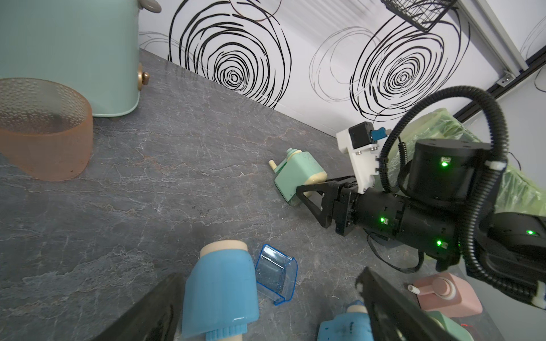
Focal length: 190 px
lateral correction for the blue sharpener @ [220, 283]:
left
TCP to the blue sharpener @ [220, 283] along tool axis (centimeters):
4.2
